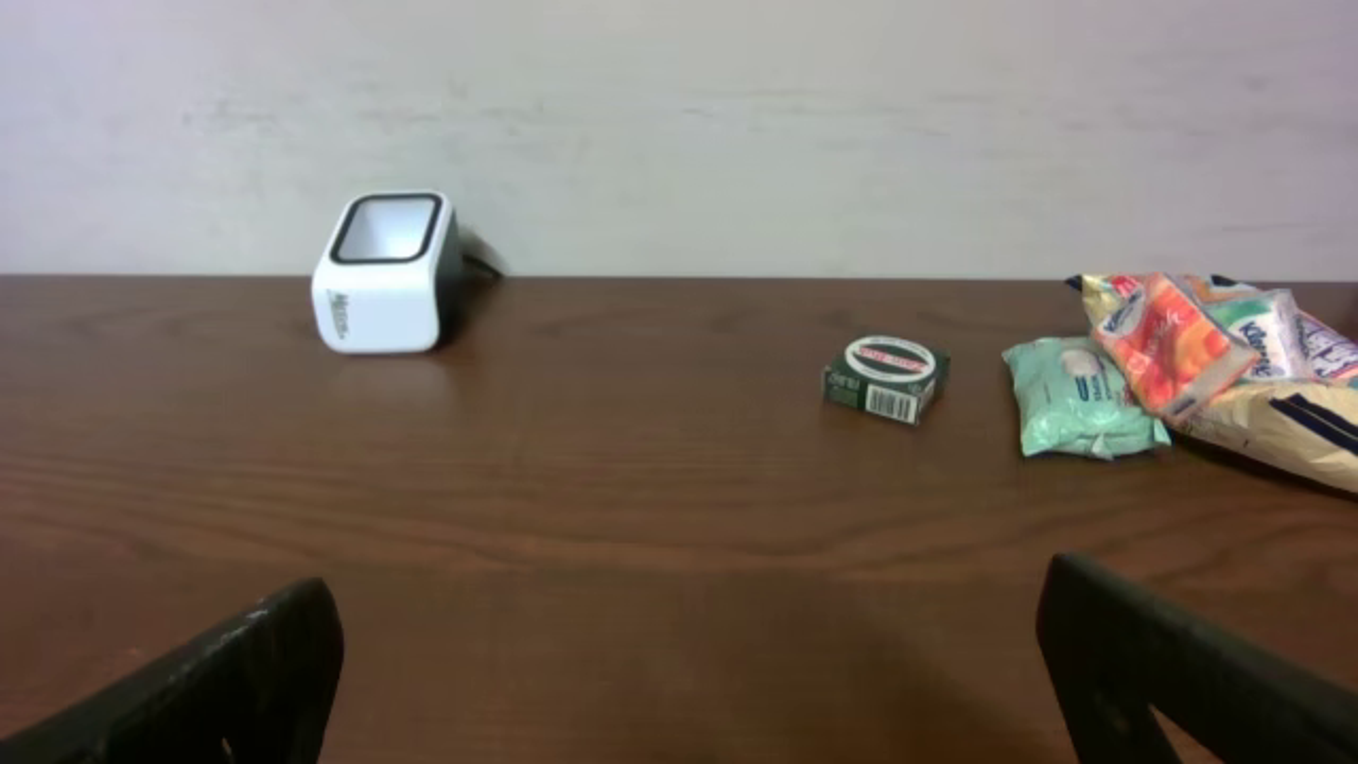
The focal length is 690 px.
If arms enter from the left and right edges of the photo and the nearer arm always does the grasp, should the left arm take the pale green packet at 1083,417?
No.
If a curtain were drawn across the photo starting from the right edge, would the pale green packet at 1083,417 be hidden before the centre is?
Yes.
